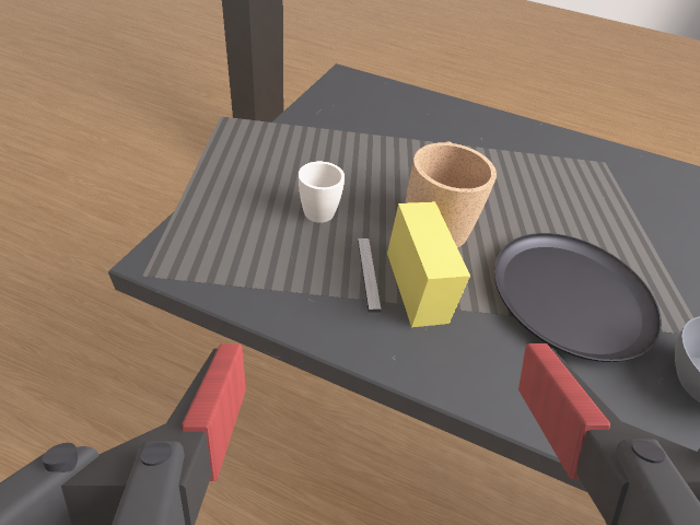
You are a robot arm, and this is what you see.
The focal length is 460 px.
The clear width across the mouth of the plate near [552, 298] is 6.1 inches.
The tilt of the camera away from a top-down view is 43 degrees.
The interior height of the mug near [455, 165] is 3.0 inches.
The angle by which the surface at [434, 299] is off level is 90 degrees.
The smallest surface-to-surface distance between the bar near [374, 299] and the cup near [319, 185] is 1.6 inches.
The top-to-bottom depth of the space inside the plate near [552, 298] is 0.4 inches.
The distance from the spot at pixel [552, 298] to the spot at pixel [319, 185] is 10.3 inches.
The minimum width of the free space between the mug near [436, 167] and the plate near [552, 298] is 1.4 inches.
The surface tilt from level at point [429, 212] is 0 degrees.
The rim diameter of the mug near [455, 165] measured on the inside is 2.8 inches.
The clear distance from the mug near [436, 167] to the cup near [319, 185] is 2.6 inches.
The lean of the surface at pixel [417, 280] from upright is 0 degrees.
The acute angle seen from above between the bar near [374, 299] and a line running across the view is 85 degrees.
